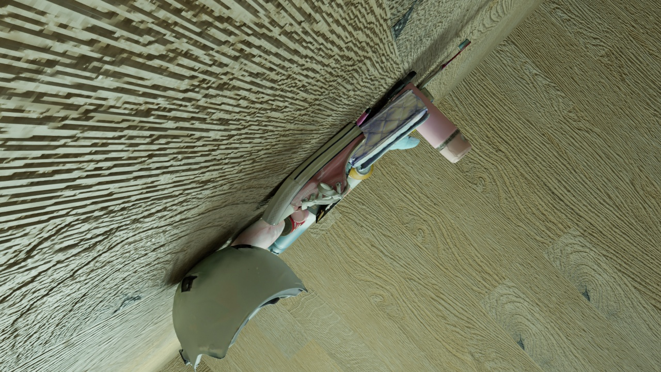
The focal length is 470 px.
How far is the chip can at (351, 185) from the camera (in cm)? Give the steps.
Edge pixels: (316, 221), (366, 175)
Real span across the line of sight: about 20.9 cm
Apparent span = sqrt((366 - 316)^2 + (221 - 175)^2) = 68 px
Distance = focal length * real span / apparent span = 470 * 20.9 / 68 = 144.5 cm
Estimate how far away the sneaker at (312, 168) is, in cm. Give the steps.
Edge pixels: (355, 123), (263, 220)
Real span across the line of sight: about 23.6 cm
Apparent span = sqrt((355 - 263)^2 + (220 - 123)^2) = 134 px
Distance = focal length * real span / apparent span = 470 * 23.6 / 134 = 82.8 cm
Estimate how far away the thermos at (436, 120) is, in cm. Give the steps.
Edge pixels: (399, 91), (464, 155)
Real span across the line of sight: about 20.4 cm
Apparent span = sqrt((464 - 399)^2 + (155 - 91)^2) = 91 px
Distance = focal length * real span / apparent span = 470 * 20.4 / 91 = 105.4 cm
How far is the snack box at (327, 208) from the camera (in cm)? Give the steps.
Edge pixels: (309, 210), (352, 167)
Real span across the line of sight: about 14.2 cm
Apparent span = sqrt((352 - 309)^2 + (210 - 167)^2) = 61 px
Distance = focal length * real span / apparent span = 470 * 14.2 / 61 = 109.4 cm
